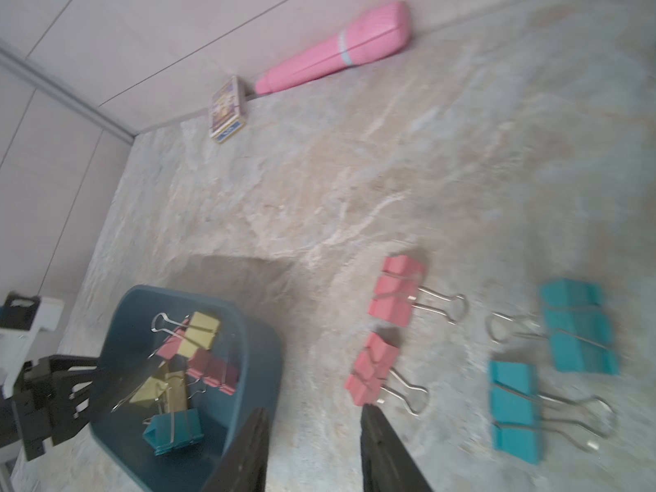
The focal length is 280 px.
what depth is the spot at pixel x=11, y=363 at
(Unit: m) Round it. 0.26 metres
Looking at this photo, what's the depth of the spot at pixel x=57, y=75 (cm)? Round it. 56 centimetres
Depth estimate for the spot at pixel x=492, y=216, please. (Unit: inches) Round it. 9 inches
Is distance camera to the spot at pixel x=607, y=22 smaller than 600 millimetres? Yes
